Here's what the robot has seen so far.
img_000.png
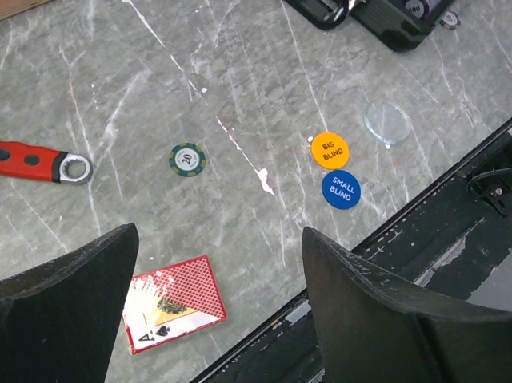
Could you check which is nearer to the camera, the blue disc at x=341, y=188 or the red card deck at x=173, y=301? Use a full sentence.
Between the red card deck at x=173, y=301 and the blue disc at x=341, y=188, the nearer to the camera turns out to be the red card deck.
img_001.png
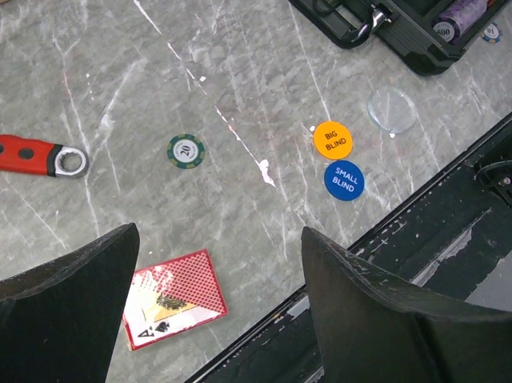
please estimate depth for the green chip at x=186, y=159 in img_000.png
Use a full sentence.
The depth at the green chip at x=186, y=159 in img_000.png is 385 millimetres.
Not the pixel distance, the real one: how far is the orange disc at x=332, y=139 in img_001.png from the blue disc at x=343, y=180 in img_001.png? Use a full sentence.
The orange disc at x=332, y=139 in img_001.png and the blue disc at x=343, y=180 in img_001.png are 50 millimetres apart.
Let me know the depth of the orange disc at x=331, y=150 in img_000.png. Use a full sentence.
Seen from the camera, the orange disc at x=331, y=150 in img_000.png lies at a depth of 422 millimetres.
